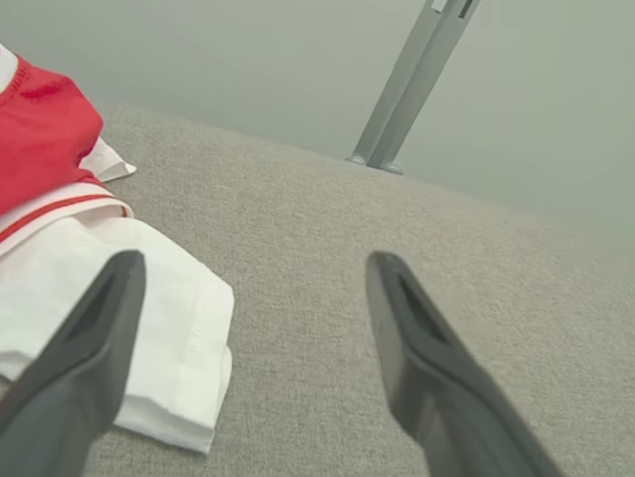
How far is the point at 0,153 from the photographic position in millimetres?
210

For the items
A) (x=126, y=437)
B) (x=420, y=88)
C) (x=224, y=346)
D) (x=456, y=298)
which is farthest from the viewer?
(x=420, y=88)

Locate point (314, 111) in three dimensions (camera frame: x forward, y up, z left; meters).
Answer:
(0.800, 0.183, 0.006)

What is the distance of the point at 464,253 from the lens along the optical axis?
416mm

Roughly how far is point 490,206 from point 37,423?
20.02 inches

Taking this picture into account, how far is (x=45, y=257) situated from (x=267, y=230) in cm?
15.2

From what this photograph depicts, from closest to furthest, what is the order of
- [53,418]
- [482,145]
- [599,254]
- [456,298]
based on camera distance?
[53,418] < [456,298] < [599,254] < [482,145]

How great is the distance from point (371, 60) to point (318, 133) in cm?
12.4

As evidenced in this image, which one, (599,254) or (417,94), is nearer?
(599,254)

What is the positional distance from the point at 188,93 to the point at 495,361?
0.570m

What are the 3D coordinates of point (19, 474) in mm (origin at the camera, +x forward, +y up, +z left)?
(60, -28, 35)

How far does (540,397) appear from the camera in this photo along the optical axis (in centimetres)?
31.4

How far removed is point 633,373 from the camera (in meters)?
0.372

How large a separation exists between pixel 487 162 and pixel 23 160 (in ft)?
2.668

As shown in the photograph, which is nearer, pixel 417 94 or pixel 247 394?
pixel 247 394

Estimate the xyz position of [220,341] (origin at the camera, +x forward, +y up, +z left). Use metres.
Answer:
(0.227, -0.043, 0.041)

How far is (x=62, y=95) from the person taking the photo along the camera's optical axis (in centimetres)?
27.3

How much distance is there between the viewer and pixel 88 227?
235 millimetres

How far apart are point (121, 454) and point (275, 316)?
107 millimetres

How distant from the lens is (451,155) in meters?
0.903

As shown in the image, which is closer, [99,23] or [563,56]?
[99,23]

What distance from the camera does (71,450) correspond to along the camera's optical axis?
6.9 centimetres

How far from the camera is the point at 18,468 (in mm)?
60
